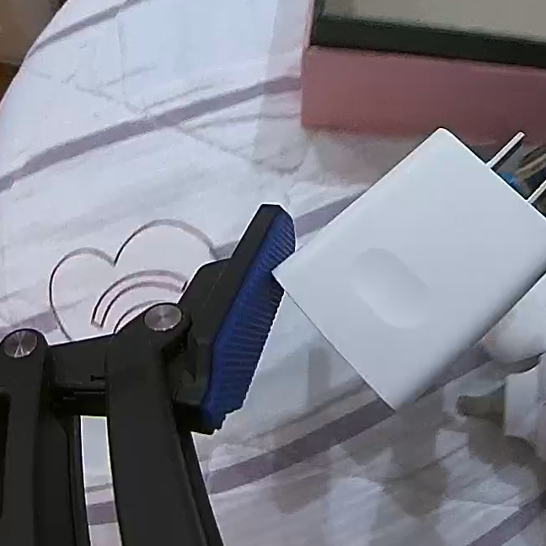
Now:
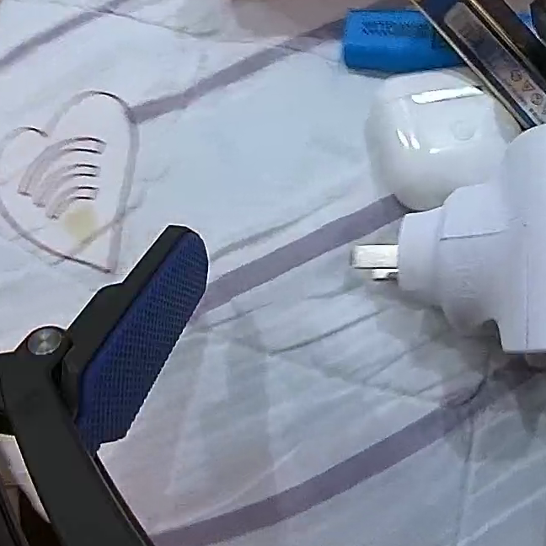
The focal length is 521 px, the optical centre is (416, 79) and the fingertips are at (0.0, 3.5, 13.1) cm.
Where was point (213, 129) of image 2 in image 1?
[306, 280]
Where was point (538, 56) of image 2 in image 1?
out of view
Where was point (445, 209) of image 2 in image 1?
[543, 367]
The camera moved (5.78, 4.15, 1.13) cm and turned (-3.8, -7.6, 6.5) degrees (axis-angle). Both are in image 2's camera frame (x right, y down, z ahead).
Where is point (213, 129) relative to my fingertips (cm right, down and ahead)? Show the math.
In image 1: (306, 280)
Lens distortion: large, but it mostly cancels out here
Corrected for the turn = (306, 280) rotated by (3.8, 7.6, -6.5) degrees = (399, 245)
Shift in x = 399 - 213 = 186 px
Pixels from centre = 399 - 416 = -17 px
Depth = (focal length * move right - pixels from centre * move ahead) / shift = (521 * 5.78 - (-17) * 1.13) / 186 = (3011.38 - (-19.21)) / 186 = 3030.59 / 186 = 16.3 cm
Right of the camera ~ -6.7 cm
Down from the camera ~ 1.7 cm
Offset = (right, down, depth) - fingertips = (-6.7, 1.7, 16.3) - (0.0, 3.5, 13.1) = (-6.7, -1.8, 3.2) cm
Between the fingers? no
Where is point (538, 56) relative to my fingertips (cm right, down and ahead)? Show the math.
In image 1: out of view, so can't triangulate
Estimated depth ~ 14.2 cm
Right of the camera = (x - centre x) * depth / focal length = (538 - 416) * 14.2 / 521 = 3.3 cm
Down from the camera = (y - centre y) * depth / focal length = (56 - 79) * 14.2 / 521 = -0.6 cm
Offset = (right, down, depth) - fingertips = (3.3, -0.6, 14.2) - (0.0, 3.5, 13.1) = (3.3, -4.1, 1.1) cm
Between the fingers? no
